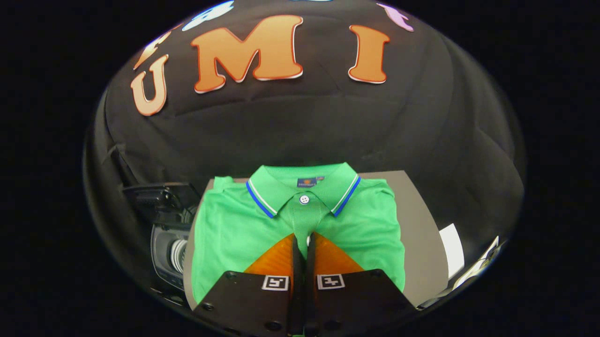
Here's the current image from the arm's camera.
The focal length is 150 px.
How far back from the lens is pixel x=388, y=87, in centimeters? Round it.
Around 43 cm.
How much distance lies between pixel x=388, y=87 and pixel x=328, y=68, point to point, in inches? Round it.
roughly 10 in
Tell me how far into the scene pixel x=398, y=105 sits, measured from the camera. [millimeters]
Somewhere near 485 mm.
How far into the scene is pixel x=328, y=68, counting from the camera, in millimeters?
Its depth is about 379 mm.
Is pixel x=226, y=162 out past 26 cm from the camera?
yes
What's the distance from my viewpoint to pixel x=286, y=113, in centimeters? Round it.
50 cm from the camera.
